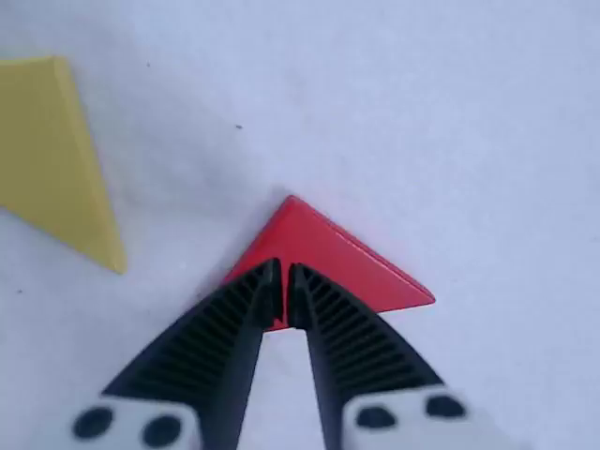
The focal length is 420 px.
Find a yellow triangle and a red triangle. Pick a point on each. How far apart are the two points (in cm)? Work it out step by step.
Yellow triangle: at (51, 177), depth ~ 12.6 cm
Red triangle: at (298, 234), depth ~ 14.1 cm
Gap across the image ~ 7.5 cm
Depth gap = 14.1 - 12.6 = 1.5 cm
Distance = sqrt(gap across the image**2 + depth gap**2) = sqrt(7.5**2 + 1.5**2) = 7.6 cm
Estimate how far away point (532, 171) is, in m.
0.148
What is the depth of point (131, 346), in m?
0.153
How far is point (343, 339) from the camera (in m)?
0.096
